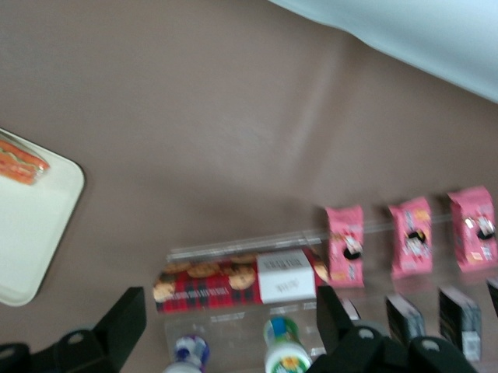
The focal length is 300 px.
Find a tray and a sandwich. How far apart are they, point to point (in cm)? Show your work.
Tray: pixel (31, 233), depth ≈ 50.4 cm
Sandwich: pixel (19, 162), depth ≈ 48.5 cm
Difference in the image plane ≈ 12.0 cm
Depth difference = 50.4 − 48.5 = 1.9 cm
Straight-line distance = √(difference in the image plane² + depth difference²) = √(12.0² + 1.9²) = 12.1 cm
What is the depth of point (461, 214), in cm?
46.0
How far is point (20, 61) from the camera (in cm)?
48.7
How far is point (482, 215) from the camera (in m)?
0.456
